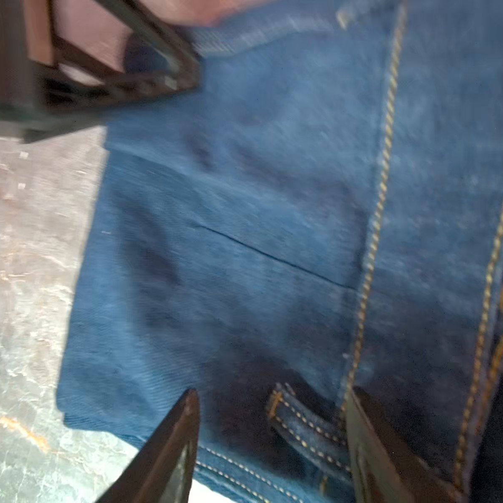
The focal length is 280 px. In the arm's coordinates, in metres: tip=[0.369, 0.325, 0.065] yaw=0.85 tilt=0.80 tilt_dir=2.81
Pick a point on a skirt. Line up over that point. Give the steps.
Skirt: pixel (263, 219)
Where the gripper would land: (290, 387)
Error right in the image ≈ -0.005 m
Error up in the image ≈ 0.068 m
Image right, in the arm's axes = (cos(yaw), sin(yaw)) = (cos(0.85), sin(0.85)) = (0.660, 0.751)
Image up, in the arm's axes = (-sin(yaw), cos(yaw)) = (-0.751, 0.660)
Move = error right * image right + error up * image up = -0.005 * (0.660, 0.751) + 0.068 * (-0.751, 0.660) = (-0.054, 0.041) m
Goal = tip + move = (0.369, 0.325) + (-0.054, 0.041) = (0.315, 0.366) m
Length of the move = sqrt((-0.054)^2 + 0.041^2) = 0.068 m
Lined up to begin with (within 0.02 m)? 0.068 >= 0.02, so no
